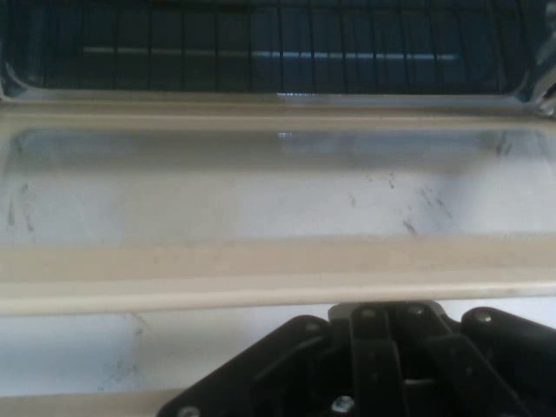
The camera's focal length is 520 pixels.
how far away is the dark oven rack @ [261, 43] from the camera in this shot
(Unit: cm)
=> Approximately 42.1 cm.
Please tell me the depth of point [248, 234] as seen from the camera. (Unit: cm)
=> Somewhere near 39.6 cm.
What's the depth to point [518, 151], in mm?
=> About 439 mm from the camera.
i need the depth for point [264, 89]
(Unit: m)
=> Close to 0.415 m.
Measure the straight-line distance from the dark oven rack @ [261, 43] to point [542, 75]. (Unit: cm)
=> That's roughly 21.1 cm.
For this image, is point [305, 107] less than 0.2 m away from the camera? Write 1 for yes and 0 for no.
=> 0
